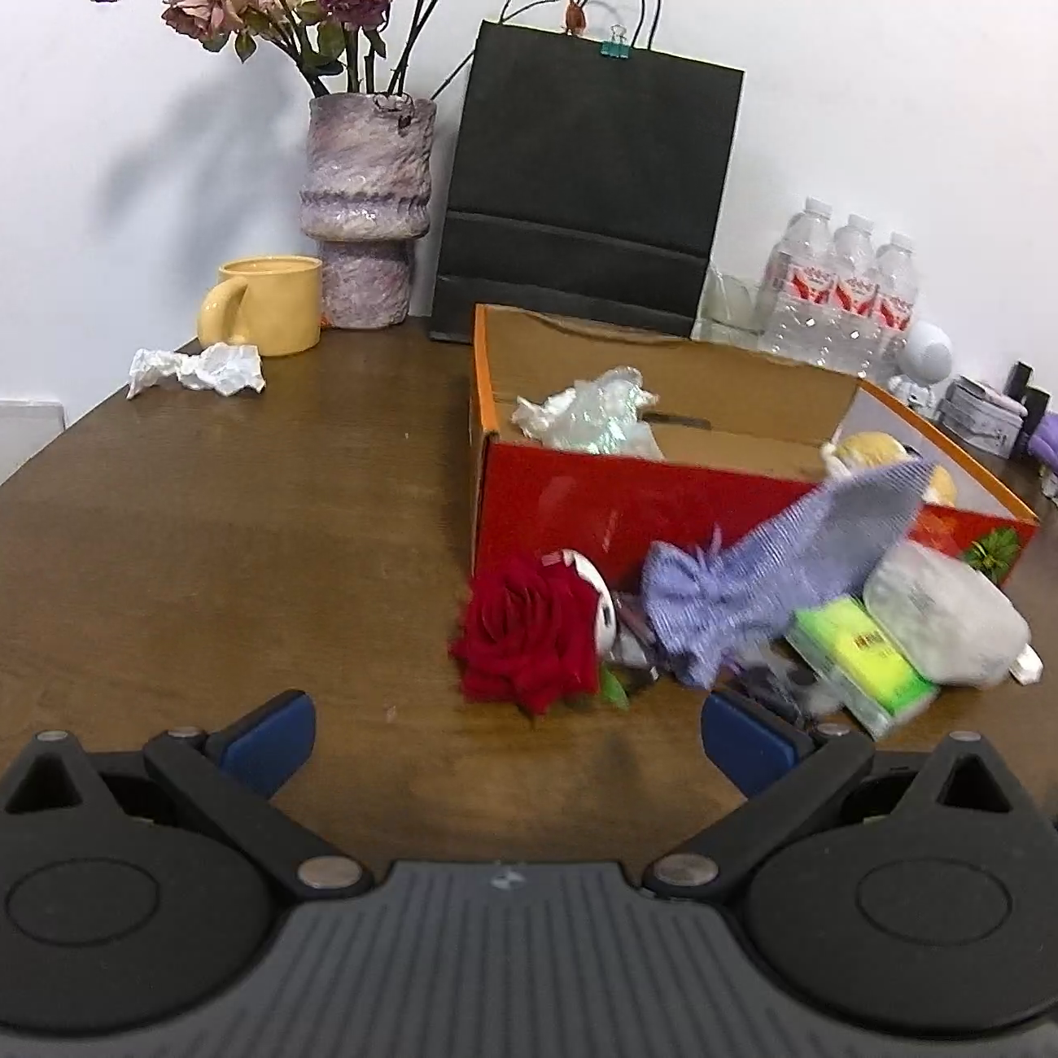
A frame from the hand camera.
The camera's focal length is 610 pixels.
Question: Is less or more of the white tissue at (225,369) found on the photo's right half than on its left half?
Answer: less

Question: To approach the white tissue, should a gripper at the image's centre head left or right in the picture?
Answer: left

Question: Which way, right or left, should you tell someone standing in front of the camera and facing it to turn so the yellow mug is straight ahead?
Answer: right

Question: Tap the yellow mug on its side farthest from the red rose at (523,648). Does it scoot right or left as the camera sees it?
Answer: right

